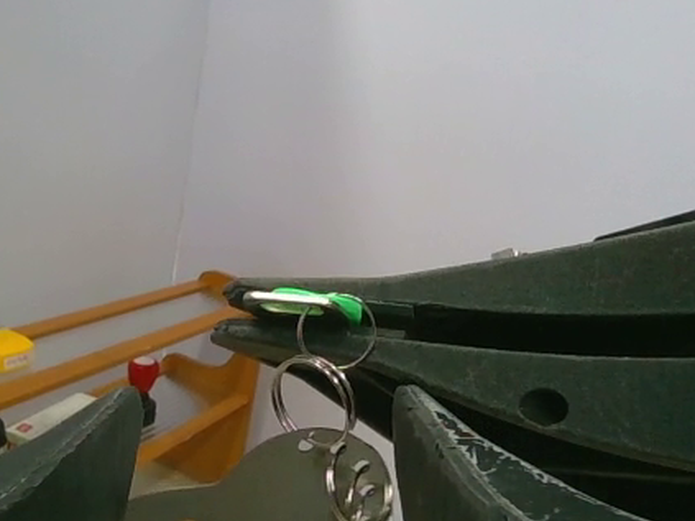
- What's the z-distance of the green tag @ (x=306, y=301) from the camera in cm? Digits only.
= 14.9
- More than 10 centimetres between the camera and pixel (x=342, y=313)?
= yes
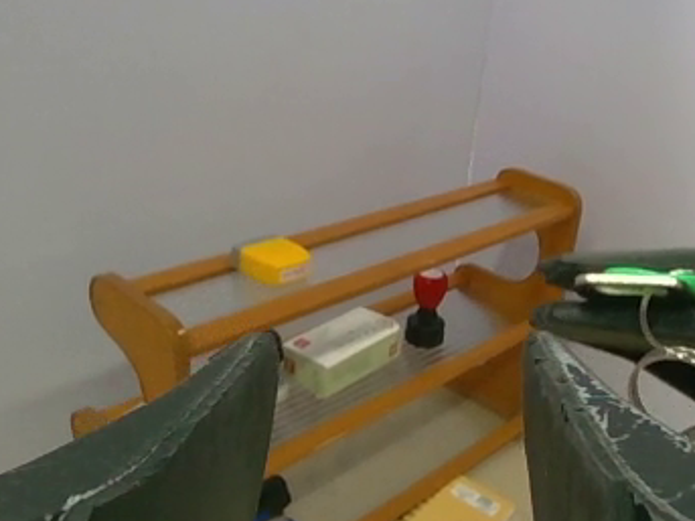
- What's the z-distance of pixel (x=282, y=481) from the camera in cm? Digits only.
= 74.2
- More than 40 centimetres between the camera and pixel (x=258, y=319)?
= yes
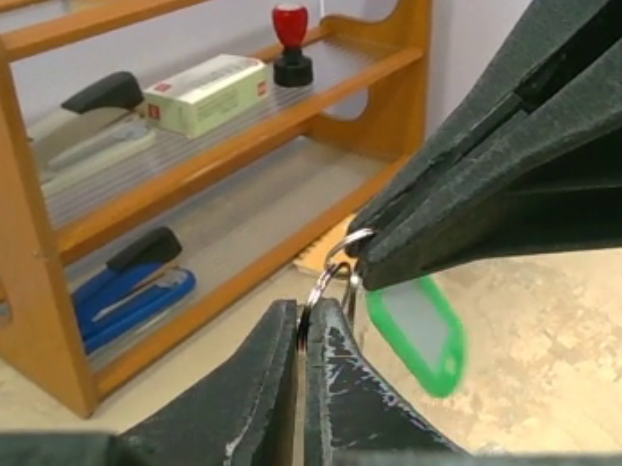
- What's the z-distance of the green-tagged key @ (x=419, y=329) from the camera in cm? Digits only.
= 16.6
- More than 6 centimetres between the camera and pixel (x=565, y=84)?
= yes
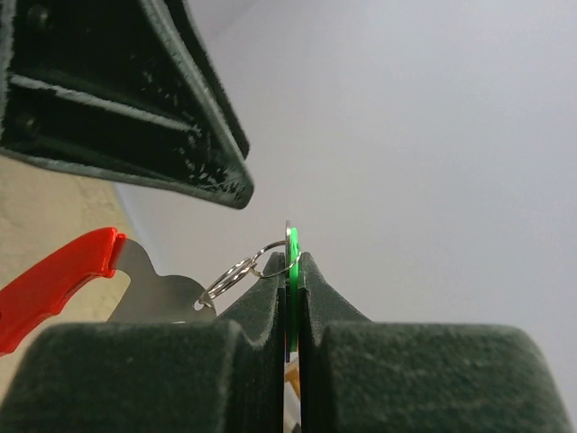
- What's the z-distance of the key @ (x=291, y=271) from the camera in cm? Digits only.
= 11.7
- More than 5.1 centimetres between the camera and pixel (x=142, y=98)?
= yes
